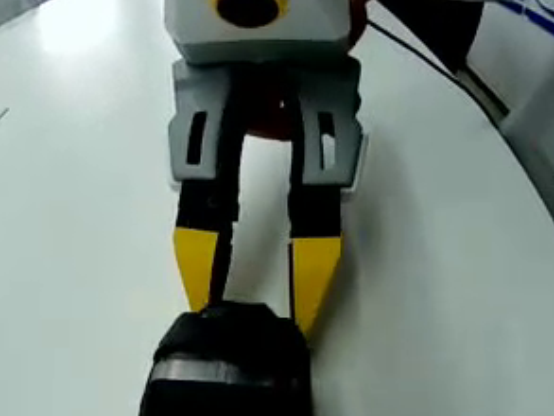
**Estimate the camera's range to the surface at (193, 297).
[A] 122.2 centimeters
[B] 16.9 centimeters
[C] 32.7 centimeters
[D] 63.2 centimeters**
B

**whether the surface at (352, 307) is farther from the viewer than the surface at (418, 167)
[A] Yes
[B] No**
B

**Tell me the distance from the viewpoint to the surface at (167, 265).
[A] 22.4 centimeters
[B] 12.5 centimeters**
A

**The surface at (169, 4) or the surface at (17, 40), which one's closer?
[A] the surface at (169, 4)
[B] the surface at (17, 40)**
A

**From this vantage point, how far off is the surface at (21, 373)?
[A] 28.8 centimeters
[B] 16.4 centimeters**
B

